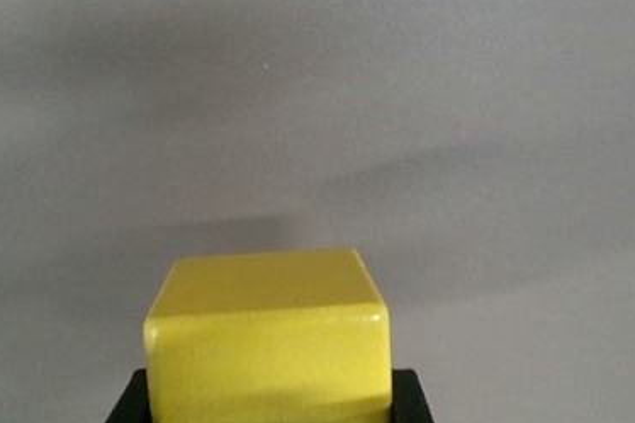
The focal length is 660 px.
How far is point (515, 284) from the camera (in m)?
0.236
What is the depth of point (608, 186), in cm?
22.8
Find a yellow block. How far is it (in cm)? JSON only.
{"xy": [269, 345], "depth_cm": 12.9}
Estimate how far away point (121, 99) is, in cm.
20.7
